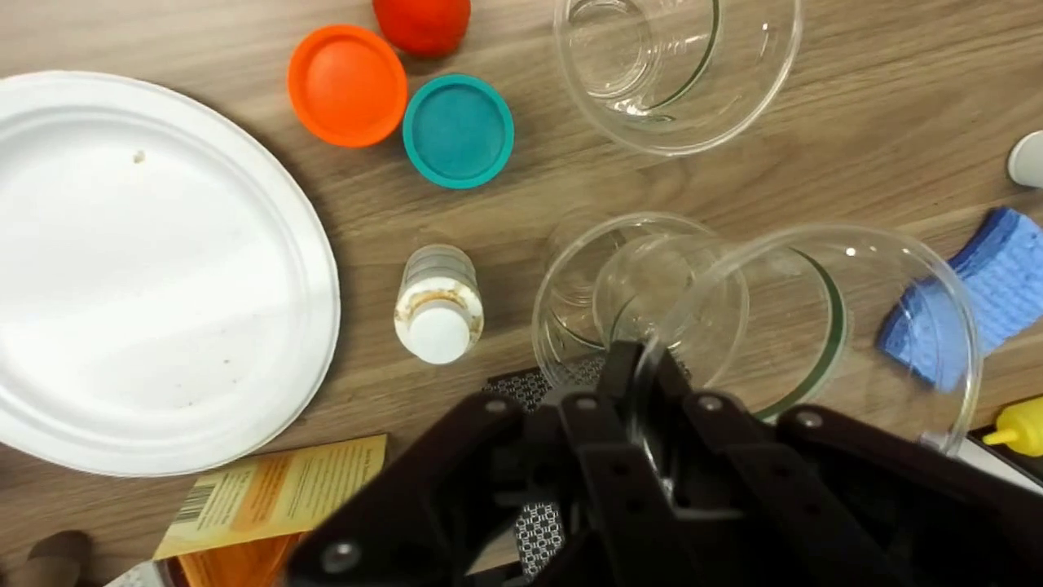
Prompt: Which vertical direction in the frame gets the white bottle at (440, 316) over to the teal lid at (458, 125)?
Response: up

Prompt: Say right or left: which way should the orange lid at (349, 92) move to be centred horizontally in this photo?
Response: right

Prompt: Is the teal lid at (458, 125) narrow enough relative to a 9 cm gripper opening?
Response: yes

Prompt: Which direction in the image, down or up, should the orange lid at (349, 92) be moved toward the white bottle?
Response: down

